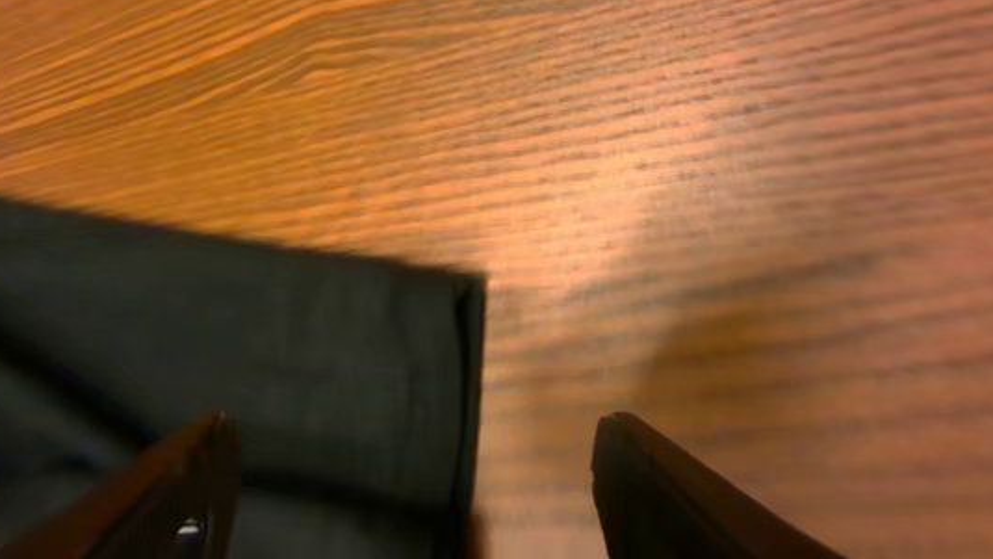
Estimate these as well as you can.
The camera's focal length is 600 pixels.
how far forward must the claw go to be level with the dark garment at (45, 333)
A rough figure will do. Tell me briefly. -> 14 cm ahead.
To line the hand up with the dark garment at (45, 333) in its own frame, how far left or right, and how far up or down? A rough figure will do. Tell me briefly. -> It's 16 cm to the left and 8 cm down.
